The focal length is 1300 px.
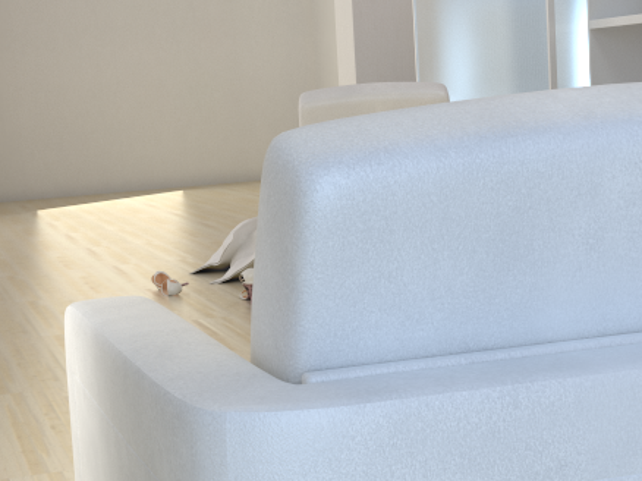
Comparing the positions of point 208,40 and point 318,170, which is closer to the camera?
point 318,170

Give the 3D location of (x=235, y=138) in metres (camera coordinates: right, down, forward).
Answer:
(-0.79, -0.94, 11.96)

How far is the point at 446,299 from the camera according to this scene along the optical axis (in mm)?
1426

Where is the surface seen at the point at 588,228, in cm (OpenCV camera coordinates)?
(29, -1, 145)

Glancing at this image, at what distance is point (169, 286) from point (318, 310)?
4.27 meters

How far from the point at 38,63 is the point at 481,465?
10474 mm

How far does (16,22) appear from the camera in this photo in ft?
36.7

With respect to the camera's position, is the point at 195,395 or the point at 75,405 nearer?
the point at 195,395

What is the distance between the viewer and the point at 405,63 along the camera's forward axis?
920 centimetres

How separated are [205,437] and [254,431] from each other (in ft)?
0.17

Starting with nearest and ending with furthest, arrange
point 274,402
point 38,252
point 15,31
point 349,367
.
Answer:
point 274,402 → point 349,367 → point 38,252 → point 15,31

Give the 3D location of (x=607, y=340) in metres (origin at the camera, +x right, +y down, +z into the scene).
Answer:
(0.32, 0.11, 1.49)

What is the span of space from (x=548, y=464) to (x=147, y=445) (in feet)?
1.45

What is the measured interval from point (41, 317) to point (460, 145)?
160 inches

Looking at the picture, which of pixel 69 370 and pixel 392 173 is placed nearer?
pixel 392 173

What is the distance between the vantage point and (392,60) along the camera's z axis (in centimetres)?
916

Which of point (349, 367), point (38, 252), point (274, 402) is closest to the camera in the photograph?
point (274, 402)

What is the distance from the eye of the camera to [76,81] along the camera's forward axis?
37.5ft

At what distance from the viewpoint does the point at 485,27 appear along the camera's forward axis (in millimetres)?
7227

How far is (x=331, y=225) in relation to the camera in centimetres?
134

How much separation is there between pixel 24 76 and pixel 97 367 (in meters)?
9.92

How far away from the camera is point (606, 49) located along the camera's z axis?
6.70 meters

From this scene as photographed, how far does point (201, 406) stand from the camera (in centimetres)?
130
